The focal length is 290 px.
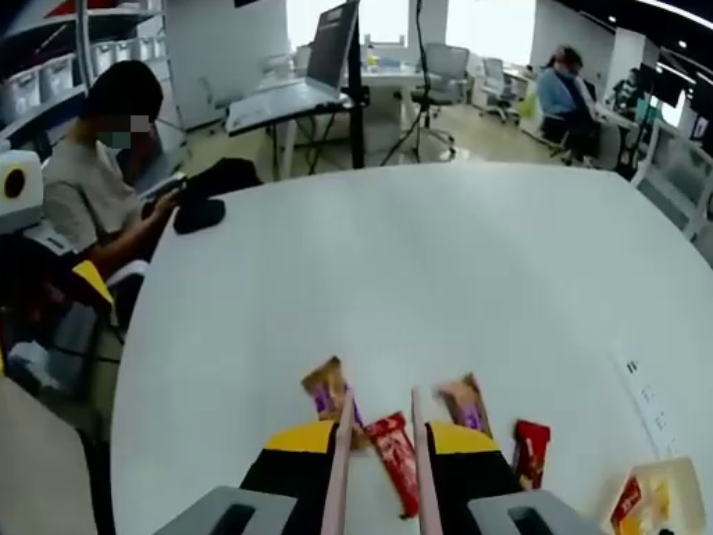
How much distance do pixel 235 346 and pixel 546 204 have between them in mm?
540

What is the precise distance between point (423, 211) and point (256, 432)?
1.186 feet

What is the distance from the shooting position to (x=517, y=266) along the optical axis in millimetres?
341

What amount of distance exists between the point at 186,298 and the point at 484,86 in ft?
14.59

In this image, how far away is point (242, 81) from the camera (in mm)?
3392

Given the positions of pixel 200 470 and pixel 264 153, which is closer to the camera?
pixel 200 470

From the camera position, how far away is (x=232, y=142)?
9.871 ft

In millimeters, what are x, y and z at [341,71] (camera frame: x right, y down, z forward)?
(-41, -414, 521)

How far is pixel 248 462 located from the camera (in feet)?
0.64

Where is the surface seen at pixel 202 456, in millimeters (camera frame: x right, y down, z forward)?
(-142, 162, 195)

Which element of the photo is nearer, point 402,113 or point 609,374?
point 609,374

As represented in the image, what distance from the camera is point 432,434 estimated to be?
9.0 centimetres

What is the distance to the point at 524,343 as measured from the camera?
0.26 meters

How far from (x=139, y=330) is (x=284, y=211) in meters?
0.28

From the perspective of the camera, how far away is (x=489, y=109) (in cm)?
347.1

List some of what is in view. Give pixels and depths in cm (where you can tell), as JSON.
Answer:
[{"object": "paper slip", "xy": [648, 395]}, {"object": "pale container", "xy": [658, 512]}, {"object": "red bar", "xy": [395, 460], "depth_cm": 18.5}, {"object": "purple snack", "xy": [328, 388], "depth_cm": 22.1}, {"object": "person", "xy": [92, 179]}]

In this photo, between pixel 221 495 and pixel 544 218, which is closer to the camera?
pixel 221 495

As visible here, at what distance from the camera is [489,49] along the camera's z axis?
11.059ft
